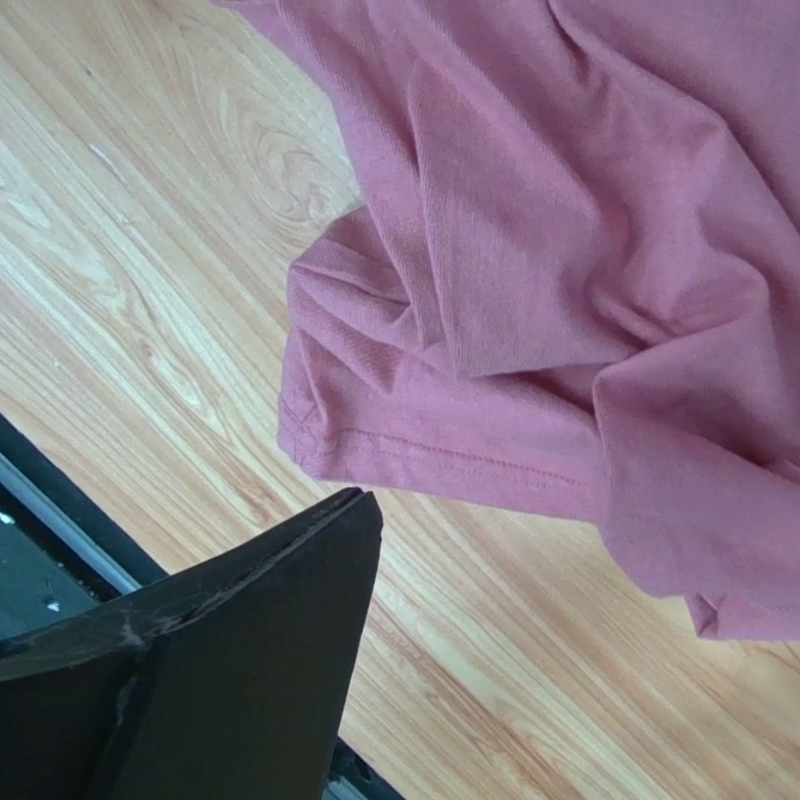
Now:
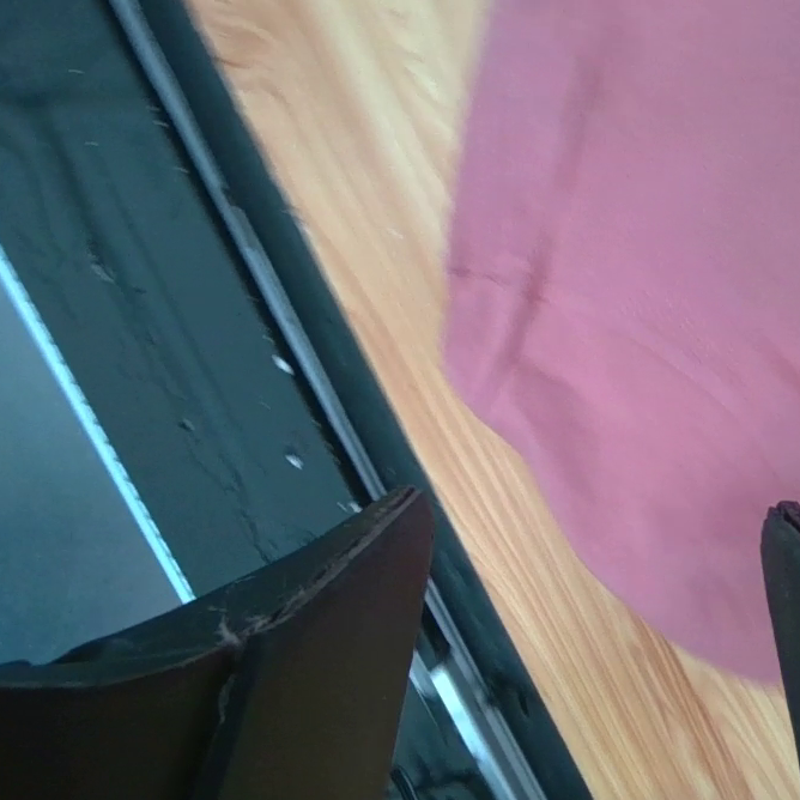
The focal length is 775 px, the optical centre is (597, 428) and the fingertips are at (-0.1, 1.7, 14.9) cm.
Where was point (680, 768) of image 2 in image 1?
[511, 789]
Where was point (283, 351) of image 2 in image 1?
[2, 504]
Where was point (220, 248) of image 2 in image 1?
out of view
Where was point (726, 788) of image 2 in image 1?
[557, 796]
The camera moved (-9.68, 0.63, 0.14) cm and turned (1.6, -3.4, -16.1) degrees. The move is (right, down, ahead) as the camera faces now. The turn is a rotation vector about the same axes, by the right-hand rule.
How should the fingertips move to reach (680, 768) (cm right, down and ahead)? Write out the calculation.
Same point in image 1: (511, 789)
Lens distortion: small
Without the rotation = (511, 789) rotated by (-1.6, 3.4, 16.1) degrees = (456, 780)
Parallax in x = 456 - 680 = -224 px
Pixels from centre = 456 - 597 = -141 px
Depth = (focal length × move right - pixels from centre × move ahead) / parallax = (775 × (-9.68) - (-141) × 0.14) / (-224) = (-7502 - (-19.74)) / (-224) = -7482.26 / (-224) = 33.4 cm
Right of the camera = (x - centre x) × depth / focal length = (680 - 597) × 33.4 / 775 = 3.6 cm
Down from the camera = (y - centre y) × depth / focal length = (768 - 428) × 33.4 / 775 = 14.7 cm
From the fingertips = (right, down, depth) - fingertips = (3.6, 14.7, 33.4) - (-0.1, 1.7, 14.9) = (3.7, 13.0, 18.5) cm
Between the fingers? no
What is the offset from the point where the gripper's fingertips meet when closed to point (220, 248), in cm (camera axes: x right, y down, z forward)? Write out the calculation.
Same point in image 1: out of view, so can't triangulate
Depth by eye ≈ 33.2 cm
Right of the camera ≈ -16.3 cm
Down from the camera ≈ -7.8 cm
From the fingertips = (right, down, depth) - fingertips = (-16.3, -7.8, 33.2) - (-0.1, 1.7, 14.9) = (-16.2, -9.5, 18.3) cm
Between the fingers? no
